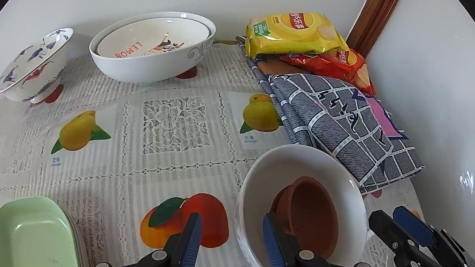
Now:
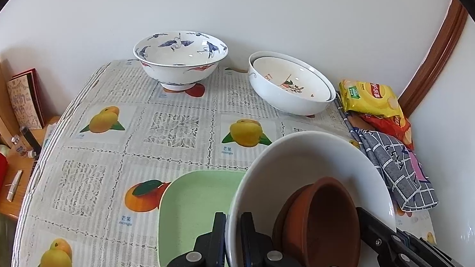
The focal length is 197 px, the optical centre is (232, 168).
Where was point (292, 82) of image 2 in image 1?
[169, 42]
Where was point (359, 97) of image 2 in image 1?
[268, 33]
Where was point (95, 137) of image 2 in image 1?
out of view
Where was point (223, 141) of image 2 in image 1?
[52, 151]
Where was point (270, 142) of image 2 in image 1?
[105, 133]
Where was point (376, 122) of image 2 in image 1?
[309, 63]
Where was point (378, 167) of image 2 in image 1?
[303, 130]
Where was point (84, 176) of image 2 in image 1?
out of view
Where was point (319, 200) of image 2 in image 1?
moved
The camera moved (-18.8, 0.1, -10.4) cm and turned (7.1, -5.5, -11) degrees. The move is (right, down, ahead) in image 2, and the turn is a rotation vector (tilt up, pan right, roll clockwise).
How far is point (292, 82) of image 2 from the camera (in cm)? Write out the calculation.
Match in image 1: (169, 42)
Lens distortion: too large to triangulate
Depth by eye ~ 43.0 cm
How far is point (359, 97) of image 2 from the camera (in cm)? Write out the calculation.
Match in image 1: (268, 33)
Lens distortion: too large to triangulate
Depth by eye ~ 39.3 cm
